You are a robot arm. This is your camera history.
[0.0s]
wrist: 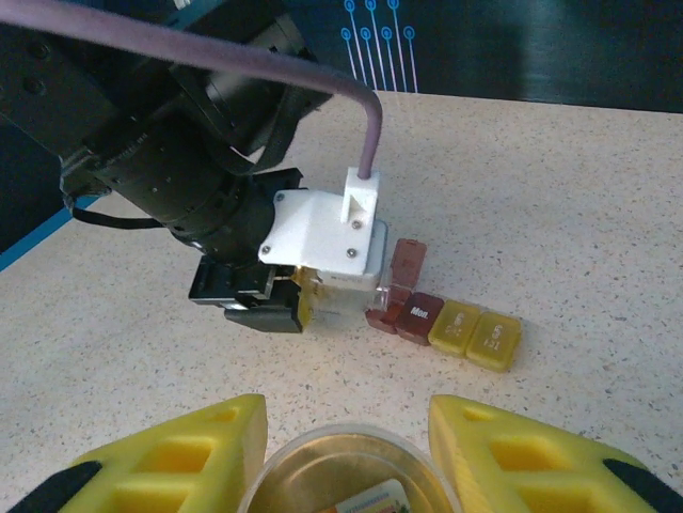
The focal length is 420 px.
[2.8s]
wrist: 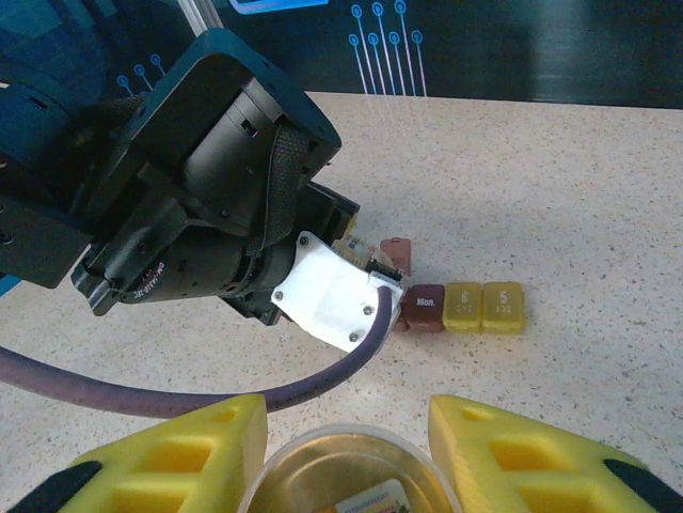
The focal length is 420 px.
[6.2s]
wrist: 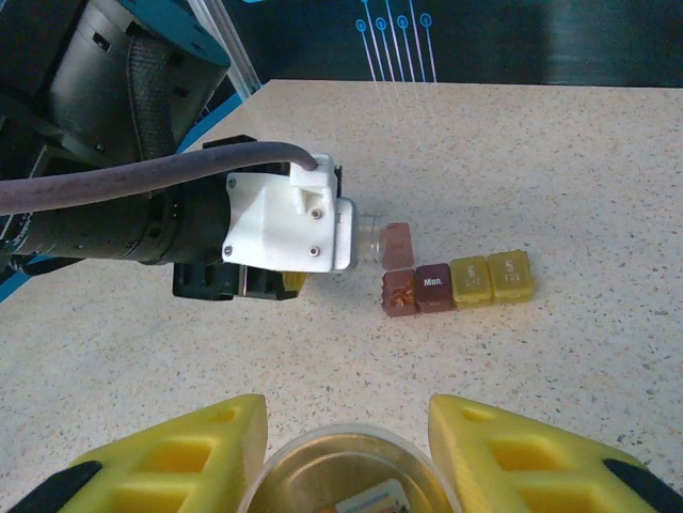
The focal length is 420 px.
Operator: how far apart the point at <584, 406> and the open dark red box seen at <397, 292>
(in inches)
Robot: Estimated: 5.9 inches.
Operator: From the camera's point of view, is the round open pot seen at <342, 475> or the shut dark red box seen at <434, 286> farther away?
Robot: The shut dark red box lies farther out.
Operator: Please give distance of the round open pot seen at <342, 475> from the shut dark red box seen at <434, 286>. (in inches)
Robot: Straight line: 10.6 inches.
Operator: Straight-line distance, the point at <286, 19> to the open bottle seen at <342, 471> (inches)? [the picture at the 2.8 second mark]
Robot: About 29.4 inches apart.
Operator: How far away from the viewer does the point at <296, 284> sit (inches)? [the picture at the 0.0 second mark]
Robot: That's 11.4 inches.
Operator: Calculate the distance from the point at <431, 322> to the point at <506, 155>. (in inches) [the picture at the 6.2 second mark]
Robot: Close to 8.6 inches.
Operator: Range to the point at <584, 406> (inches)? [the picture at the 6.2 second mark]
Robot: Somewhere near 10.3 inches.
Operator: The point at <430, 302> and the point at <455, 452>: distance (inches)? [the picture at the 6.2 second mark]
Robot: I'd say 10.3 inches.
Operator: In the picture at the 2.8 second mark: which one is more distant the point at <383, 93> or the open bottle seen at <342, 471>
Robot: Farther: the point at <383, 93>
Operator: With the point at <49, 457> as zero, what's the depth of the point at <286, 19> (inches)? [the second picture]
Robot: Just about 12.1 inches.
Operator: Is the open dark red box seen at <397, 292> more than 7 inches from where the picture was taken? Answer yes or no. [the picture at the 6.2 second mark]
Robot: Yes.
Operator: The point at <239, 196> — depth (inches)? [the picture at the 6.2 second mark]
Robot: 9.5 inches from the camera.
